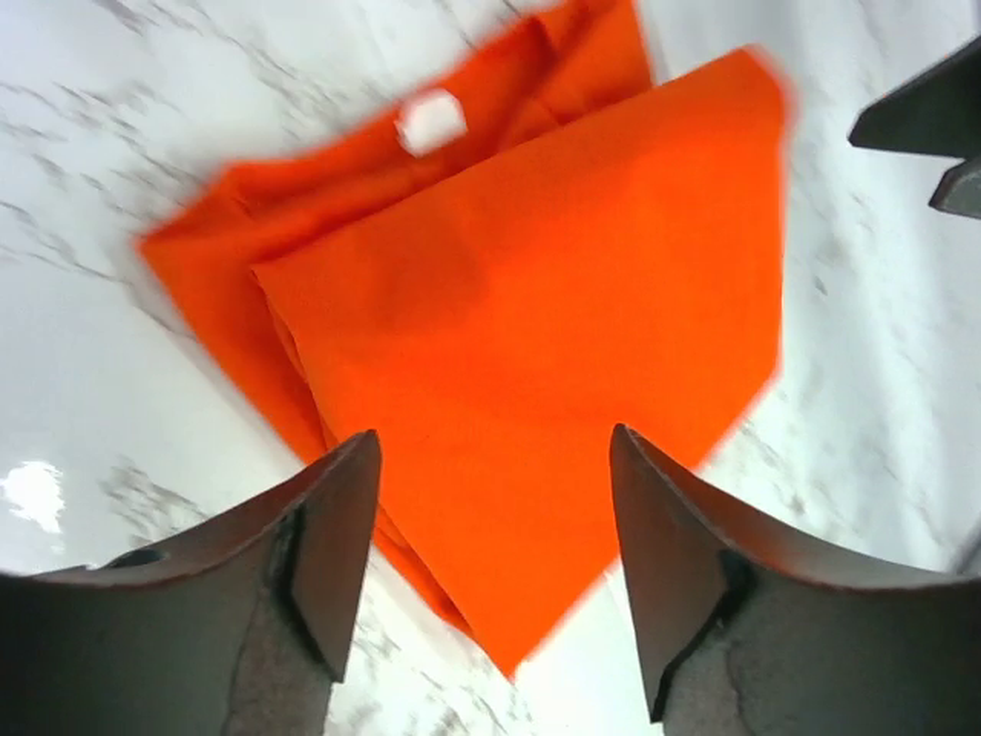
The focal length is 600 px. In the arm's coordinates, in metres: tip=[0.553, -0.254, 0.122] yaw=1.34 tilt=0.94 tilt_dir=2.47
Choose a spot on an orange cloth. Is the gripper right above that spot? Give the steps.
Orange cloth: at (560, 276)
Going straight down, the gripper lands at: (396, 415)
Offset right in the image ≈ 0.060 m
Offset up in the image ≈ 0.049 m
Image right, in the arm's axes = (cos(yaw), sin(yaw)) = (cos(1.34), sin(1.34)) = (0.229, 0.973)
Image up, in the arm's axes = (-sin(yaw), cos(yaw)) = (-0.973, 0.229)
Move = offset right · image right + offset up · image up = 0.060 · (0.229, 0.973) + 0.049 · (-0.973, 0.229) = (-0.034, 0.070) m
New position = tip + move = (0.553, -0.254) + (-0.034, 0.070) = (0.519, -0.184) m
Distance to move = √((-0.034)² + 0.070²) = 0.078 m
Lined up (within 0.02 m)? 0.078 ≥ 0.02, so no
